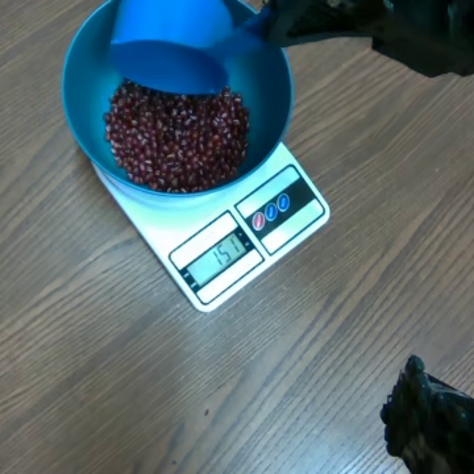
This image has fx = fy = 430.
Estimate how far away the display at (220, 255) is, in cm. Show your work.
Physical span ≈ 5.2 cm
Edge pixels: (192, 277), (240, 242)
Span in pixels = √((240 - 192)² + (277 - 242)²) = 59 px
Depth = focal length · physical span / span in pixels = 430 · 5.2 / 59 = 37.9 cm
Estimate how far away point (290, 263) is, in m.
0.395
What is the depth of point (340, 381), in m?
0.380
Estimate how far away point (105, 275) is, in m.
0.382
